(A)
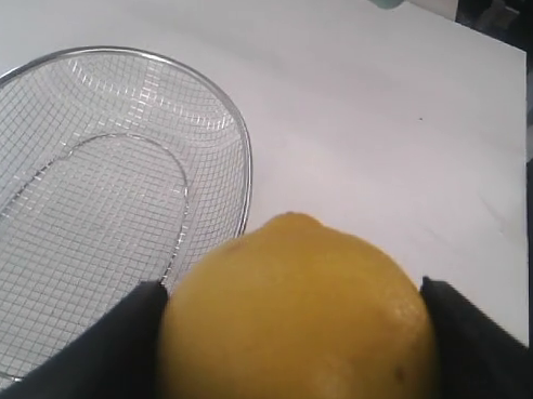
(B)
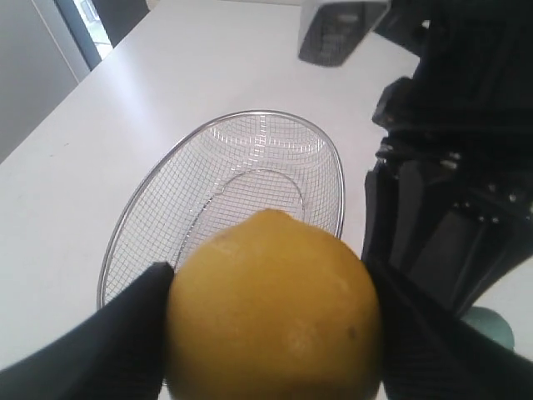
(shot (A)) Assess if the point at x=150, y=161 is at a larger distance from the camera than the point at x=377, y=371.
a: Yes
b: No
a
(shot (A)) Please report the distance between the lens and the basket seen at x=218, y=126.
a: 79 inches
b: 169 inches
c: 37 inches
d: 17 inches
d
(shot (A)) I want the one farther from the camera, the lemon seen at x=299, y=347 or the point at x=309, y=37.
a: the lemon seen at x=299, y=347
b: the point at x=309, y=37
b
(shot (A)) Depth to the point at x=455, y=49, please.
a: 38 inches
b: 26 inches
b
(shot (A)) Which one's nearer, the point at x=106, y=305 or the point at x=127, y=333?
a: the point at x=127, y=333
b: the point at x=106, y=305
a
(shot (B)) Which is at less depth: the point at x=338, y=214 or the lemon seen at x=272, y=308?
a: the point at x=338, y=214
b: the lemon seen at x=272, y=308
b
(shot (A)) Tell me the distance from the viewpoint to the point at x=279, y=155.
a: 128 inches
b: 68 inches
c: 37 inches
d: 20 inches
d
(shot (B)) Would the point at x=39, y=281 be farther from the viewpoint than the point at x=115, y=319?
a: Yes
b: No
a
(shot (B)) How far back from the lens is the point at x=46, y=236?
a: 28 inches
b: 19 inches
b
